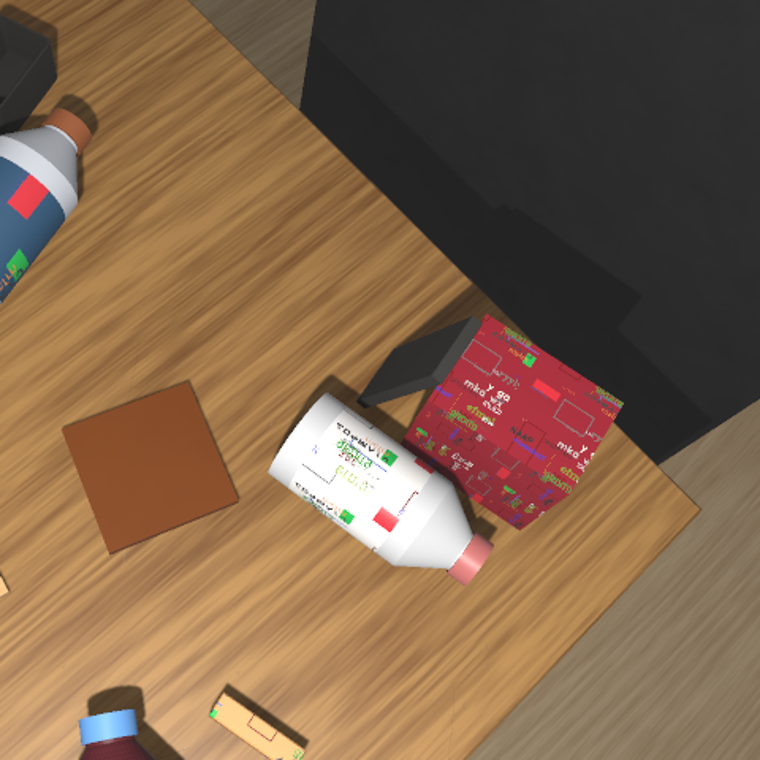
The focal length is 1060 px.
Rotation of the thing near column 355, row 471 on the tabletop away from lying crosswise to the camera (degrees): 35 degrees
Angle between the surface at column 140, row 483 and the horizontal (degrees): 0 degrees
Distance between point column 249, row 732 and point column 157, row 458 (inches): 6.7 inches
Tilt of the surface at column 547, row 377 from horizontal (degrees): 0 degrees
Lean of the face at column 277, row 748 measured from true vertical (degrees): 89 degrees
